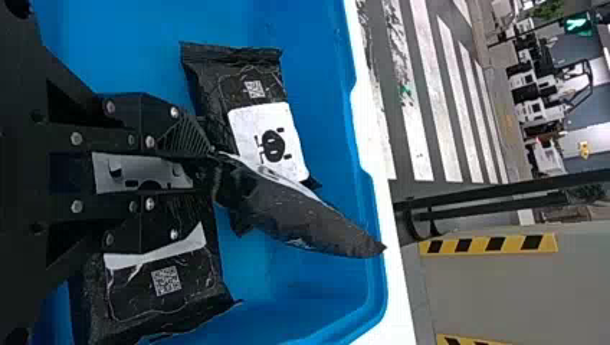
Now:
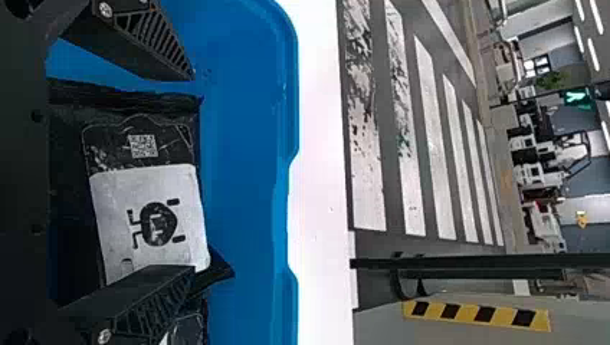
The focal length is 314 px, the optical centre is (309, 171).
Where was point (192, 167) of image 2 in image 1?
[286, 104]
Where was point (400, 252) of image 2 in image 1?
[412, 196]
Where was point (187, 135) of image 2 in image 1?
[281, 80]
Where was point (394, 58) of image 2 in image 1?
[388, 5]
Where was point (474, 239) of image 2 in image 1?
[479, 180]
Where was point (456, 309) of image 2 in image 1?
[468, 243]
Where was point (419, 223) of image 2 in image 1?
[426, 169]
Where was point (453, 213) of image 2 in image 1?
[458, 156]
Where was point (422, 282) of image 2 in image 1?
[434, 223]
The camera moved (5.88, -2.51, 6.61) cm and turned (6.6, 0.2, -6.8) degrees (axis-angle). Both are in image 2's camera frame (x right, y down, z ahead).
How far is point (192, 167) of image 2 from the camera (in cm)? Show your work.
In image 1: (286, 104)
Lens distortion: small
With the camera's turn undone = (286, 104) rotated by (-6.6, -0.2, 6.8) degrees = (291, 139)
Parallax in x = 291 − 192 = 99 px
Pixels from centre = 291 − 309 = -18 px
Depth = (focal length × move right − pixels from centre × move ahead) ÷ parallax = (314 × 5.88 − (-18) × 6.61) ÷ 99 = (1846.32 − (-118.98)) ÷ 99 = 1965.3 ÷ 99 = 19.9 cm
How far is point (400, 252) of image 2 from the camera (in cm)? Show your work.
In image 1: (412, 196)
Lens distortion: small
With the camera's turn undone = (412, 196) rotated by (-6.6, -0.2, 6.8) degrees = (407, 245)
Parallax in x = 407 − 400 = 7 px, too small to triangulate
Depth ≈ 216.6 cm
